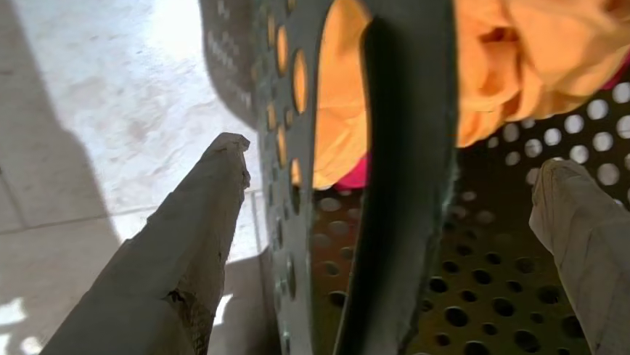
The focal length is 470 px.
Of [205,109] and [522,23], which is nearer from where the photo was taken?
[522,23]

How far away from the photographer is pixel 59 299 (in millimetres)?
524

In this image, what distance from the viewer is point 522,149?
1.295 feet

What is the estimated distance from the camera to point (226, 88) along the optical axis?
483mm

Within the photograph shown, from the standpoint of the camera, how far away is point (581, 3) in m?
0.21

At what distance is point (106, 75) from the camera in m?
0.46

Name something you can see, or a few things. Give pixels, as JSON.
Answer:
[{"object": "basket wall", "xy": [408, 144]}]

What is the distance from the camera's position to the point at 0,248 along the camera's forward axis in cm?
48.6

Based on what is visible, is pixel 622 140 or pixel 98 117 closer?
pixel 622 140

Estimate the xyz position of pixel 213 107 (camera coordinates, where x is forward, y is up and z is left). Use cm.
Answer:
(49.5, 7.2, 10.4)

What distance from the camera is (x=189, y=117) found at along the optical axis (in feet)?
1.62

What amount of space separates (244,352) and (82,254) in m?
0.24

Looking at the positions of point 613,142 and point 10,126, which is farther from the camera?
point 10,126

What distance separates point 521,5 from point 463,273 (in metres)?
0.20

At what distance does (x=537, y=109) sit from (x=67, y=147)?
16.68 inches

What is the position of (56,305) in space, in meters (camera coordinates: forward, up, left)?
(0.525, -0.140, 0.280)

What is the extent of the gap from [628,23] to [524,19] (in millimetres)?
47

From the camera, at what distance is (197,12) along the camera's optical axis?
43.3 centimetres
